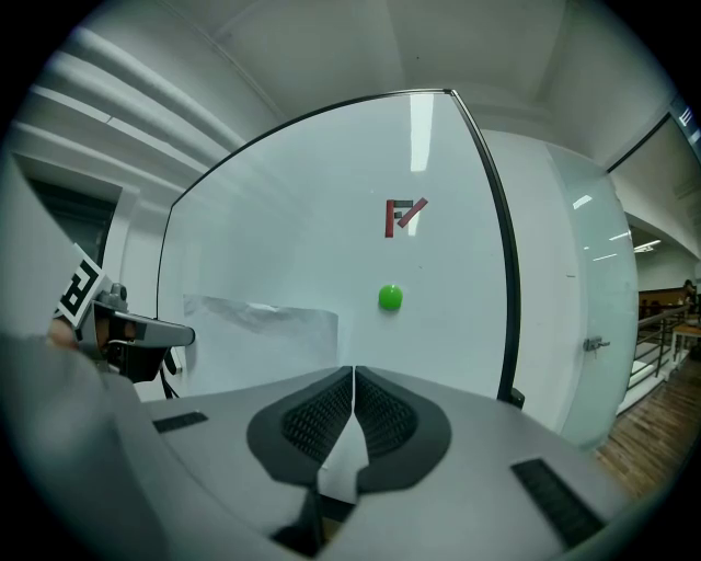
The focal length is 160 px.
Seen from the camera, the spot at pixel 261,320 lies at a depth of 0.261 metres.
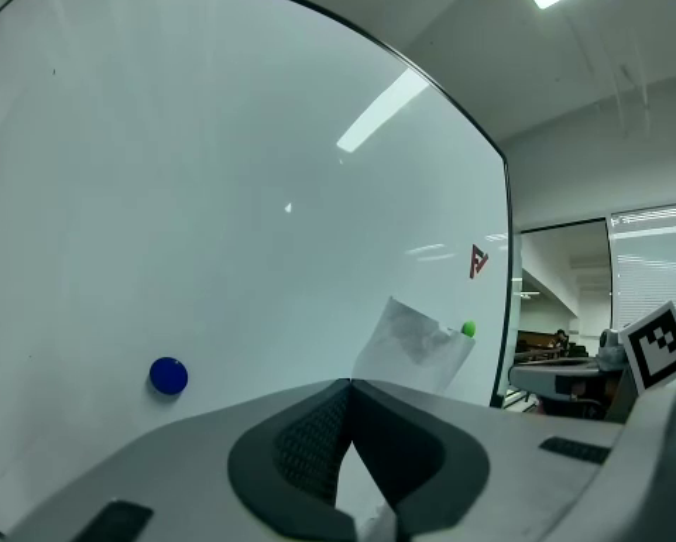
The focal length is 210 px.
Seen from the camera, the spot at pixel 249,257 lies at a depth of 0.166 metres.
